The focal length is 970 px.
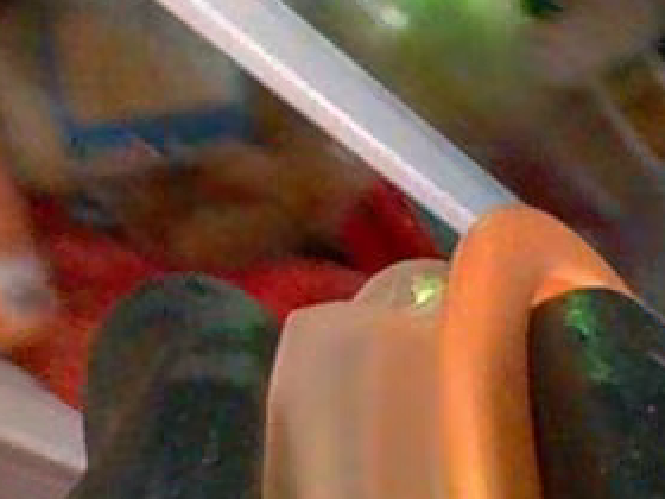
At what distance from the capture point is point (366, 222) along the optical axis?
439mm

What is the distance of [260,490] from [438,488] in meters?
0.014

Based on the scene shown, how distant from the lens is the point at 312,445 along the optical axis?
0.252 feet

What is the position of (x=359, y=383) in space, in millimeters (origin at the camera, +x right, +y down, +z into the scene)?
(2, 11, 81)

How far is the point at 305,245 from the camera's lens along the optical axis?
0.443 metres

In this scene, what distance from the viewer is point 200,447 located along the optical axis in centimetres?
6.8

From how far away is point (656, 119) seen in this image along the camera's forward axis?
576mm

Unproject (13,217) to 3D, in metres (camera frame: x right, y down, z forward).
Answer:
(-0.123, -0.012, 0.372)

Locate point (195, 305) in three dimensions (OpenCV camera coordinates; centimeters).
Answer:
(-1.3, 0.5, 8.9)

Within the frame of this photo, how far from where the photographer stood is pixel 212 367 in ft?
0.253

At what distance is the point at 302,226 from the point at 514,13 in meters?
0.158

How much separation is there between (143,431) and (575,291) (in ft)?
0.133

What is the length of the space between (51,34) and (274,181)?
0.373 ft

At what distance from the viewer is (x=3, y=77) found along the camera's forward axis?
1.208 ft

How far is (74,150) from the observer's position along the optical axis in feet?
1.284

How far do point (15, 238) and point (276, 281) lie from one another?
0.367ft

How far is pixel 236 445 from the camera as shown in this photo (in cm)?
6.9

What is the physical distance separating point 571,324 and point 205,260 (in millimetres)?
362
